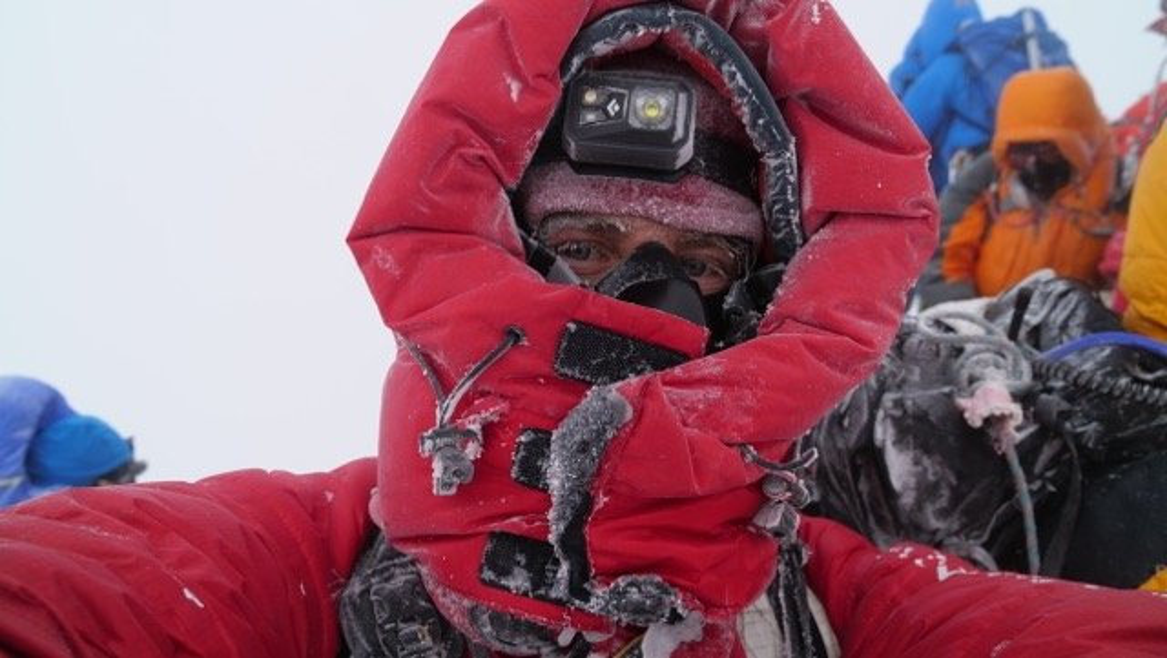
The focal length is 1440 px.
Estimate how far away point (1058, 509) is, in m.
1.290
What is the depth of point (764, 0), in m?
1.039
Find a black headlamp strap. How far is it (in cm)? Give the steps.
Position in the image: (701, 164)
Edge pixels: (535, 157), (755, 168)
Size in the image = sqrt((755 - 535)^2 + (168 - 157)^2) = 220 px
Actual size: about 16.6 cm
Depth = focal length * actual size / size in the image = 1440 * 16.6 / 220 = 108.7 cm
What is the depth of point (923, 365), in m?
1.364
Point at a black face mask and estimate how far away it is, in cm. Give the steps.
Position in the image: (657, 285)
Edge pixels: (617, 268), (704, 305)
Size in the image = sqrt((704 - 617)^2 + (305 - 268)^2) = 95 px
Actual size: about 6.5 cm
Depth = focal length * actual size / size in the image = 1440 * 6.5 / 95 = 98.5 cm
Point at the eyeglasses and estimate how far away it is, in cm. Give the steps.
Position in the image: (635, 232)
Edge pixels: (538, 234), (748, 261)
Size in the image = sqrt((748 - 538)^2 + (261 - 234)^2) = 212 px
Actual size: about 15.6 cm
Depth = focal length * actual size / size in the image = 1440 * 15.6 / 212 = 106.0 cm
